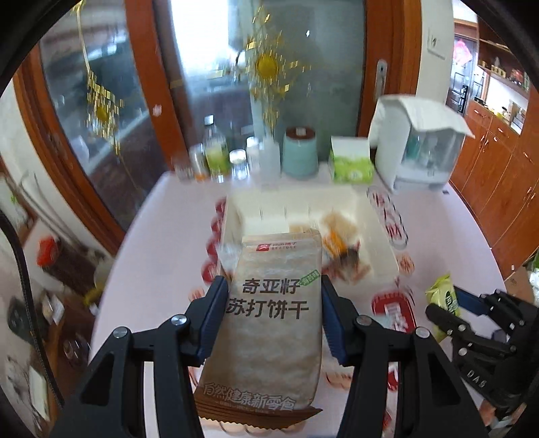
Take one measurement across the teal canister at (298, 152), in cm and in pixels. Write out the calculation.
Actual size: about 10.2 cm
Edge pixels: (282, 152), (317, 152)
Apparent size = 317 - 282 = 35 px
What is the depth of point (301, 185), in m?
0.599
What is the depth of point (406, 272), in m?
0.390
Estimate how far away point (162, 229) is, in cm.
52.7
